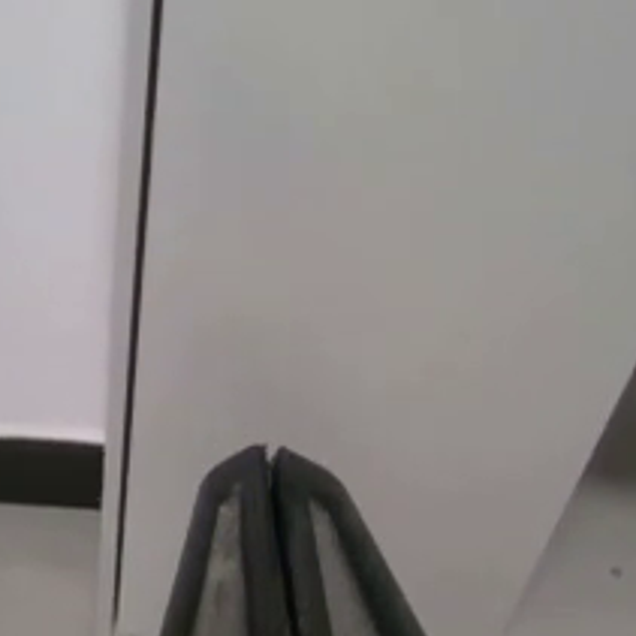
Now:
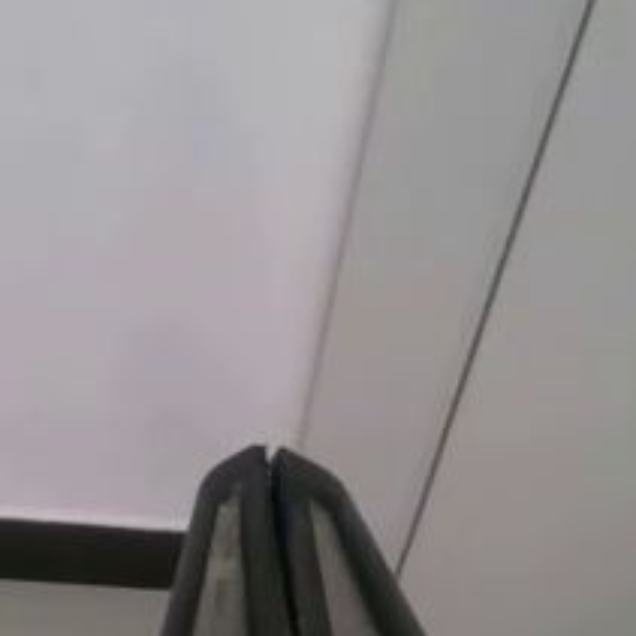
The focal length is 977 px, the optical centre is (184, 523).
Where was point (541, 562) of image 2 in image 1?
[276, 427]
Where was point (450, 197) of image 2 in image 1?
out of view
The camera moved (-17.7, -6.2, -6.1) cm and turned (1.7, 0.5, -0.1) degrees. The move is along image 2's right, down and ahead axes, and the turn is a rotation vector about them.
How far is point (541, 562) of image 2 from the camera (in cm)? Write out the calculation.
Same point in image 1: (276, 427)
Lens distortion: small
With the camera's turn undone = (276, 427) rotated by (-1.7, -0.5, 0.1) degrees = (267, 456)
Disparity in x = 267 - 541 = -274 px
Pixels from centre = 267 - 184 = 83 px
Depth = (focal length * move right - pixels from centre * move ahead) / disparity = (977 * (-17.7) - 83 * (-6.1)) / (-274) = (-17292.9 - (-506.3)) / (-274) = -16786.6 / (-274) = 61.3 cm
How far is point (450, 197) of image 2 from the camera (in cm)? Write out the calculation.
Same point in image 1: out of view, so can't triangulate
Depth: about 46.0 cm
